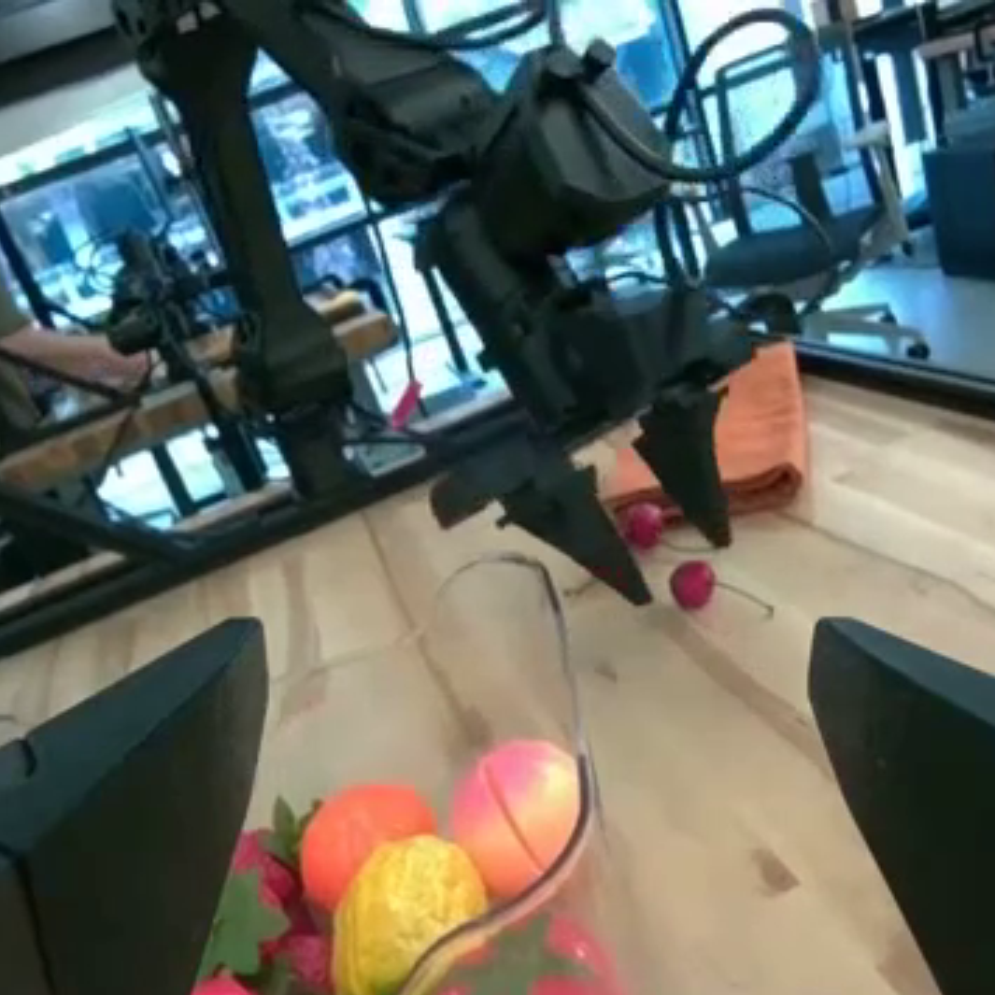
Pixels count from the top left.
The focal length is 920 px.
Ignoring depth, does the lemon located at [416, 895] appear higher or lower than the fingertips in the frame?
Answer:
Lower.
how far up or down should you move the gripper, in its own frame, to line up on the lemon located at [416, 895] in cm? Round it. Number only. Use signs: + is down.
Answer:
15
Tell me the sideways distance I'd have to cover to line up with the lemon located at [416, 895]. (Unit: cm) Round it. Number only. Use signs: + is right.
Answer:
-3
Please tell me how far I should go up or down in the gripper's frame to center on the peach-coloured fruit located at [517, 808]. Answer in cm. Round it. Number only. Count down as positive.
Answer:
14
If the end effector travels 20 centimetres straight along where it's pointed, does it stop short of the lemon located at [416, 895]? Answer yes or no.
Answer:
No.
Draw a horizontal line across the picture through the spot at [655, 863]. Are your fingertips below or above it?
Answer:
Above.
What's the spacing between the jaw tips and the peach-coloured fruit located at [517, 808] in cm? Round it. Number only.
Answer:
21
